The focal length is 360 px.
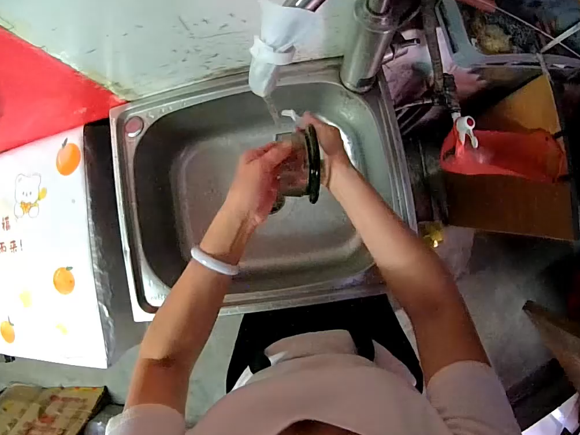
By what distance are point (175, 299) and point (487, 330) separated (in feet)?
4.44

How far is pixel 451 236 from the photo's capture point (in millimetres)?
1272

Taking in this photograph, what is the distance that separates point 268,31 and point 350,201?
0.25 meters

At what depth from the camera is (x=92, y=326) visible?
1.908 feet

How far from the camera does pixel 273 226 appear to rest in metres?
0.75

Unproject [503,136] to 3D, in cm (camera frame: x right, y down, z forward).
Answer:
(55.3, -20.2, 76.7)

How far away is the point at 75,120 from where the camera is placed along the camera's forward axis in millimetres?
564

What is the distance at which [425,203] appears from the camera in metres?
1.29

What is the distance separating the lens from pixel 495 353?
4.145ft

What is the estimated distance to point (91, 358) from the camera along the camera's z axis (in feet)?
1.90

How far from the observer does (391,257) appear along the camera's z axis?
1.341 feet

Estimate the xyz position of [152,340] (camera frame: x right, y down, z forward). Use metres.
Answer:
(-0.157, 0.144, 0.373)

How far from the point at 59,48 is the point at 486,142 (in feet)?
3.26

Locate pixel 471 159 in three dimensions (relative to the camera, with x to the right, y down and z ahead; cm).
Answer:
(43.0, -13.4, 74.8)

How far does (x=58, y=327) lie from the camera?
1.913 ft
